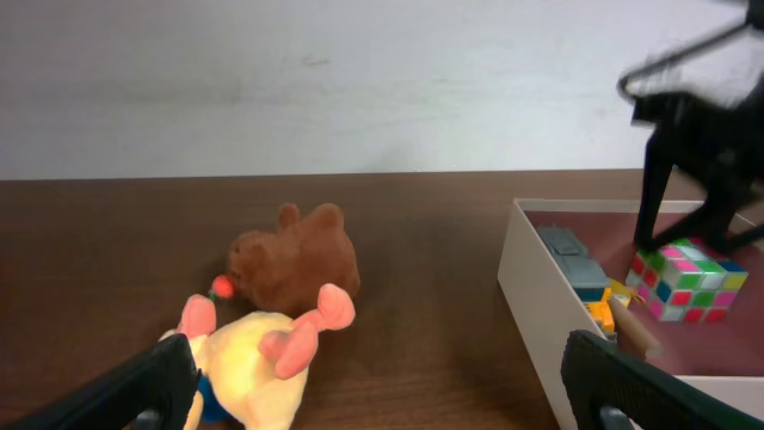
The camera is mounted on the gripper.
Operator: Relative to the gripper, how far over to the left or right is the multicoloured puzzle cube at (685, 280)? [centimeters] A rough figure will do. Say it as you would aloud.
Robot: Right by twenty-five centimetres
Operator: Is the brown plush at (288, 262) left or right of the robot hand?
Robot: Left
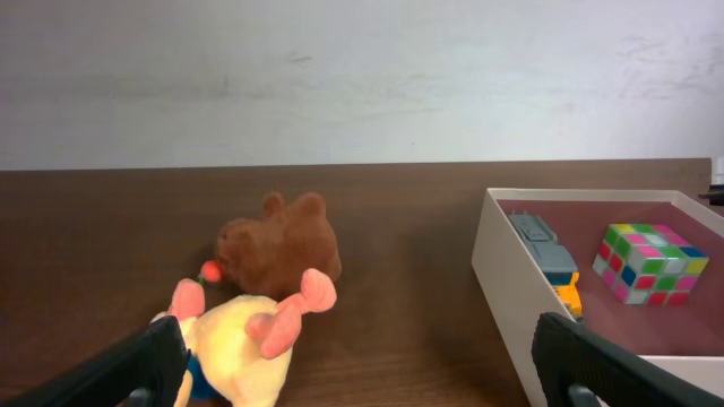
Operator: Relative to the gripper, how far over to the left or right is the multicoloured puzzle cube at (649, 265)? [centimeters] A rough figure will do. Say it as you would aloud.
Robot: Right by twenty-five centimetres
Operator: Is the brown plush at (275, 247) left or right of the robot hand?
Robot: Left
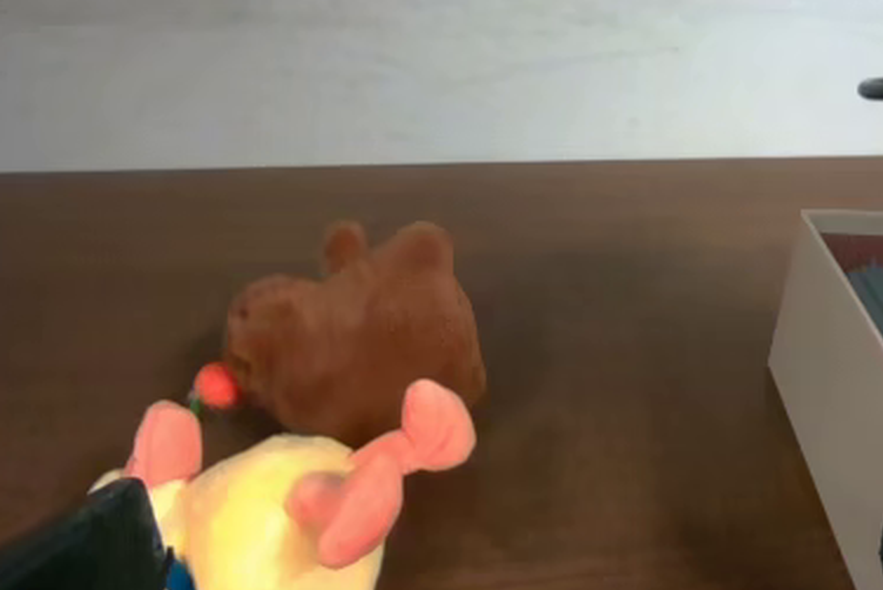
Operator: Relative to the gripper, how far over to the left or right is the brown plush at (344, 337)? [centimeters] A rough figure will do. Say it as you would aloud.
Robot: Left by eight centimetres
